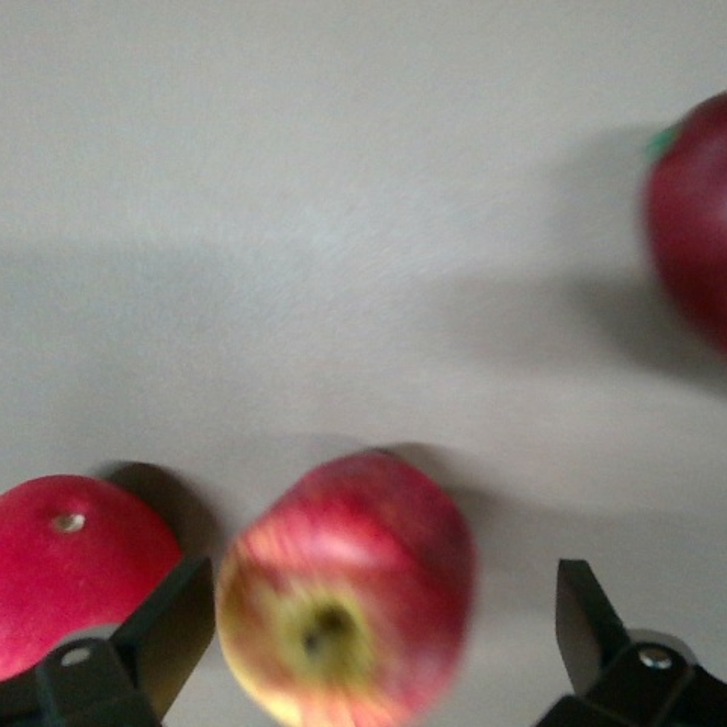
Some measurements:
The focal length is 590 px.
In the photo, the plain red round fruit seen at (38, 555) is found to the left of the gripper.
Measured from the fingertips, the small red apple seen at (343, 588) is 2.8 centimetres away.
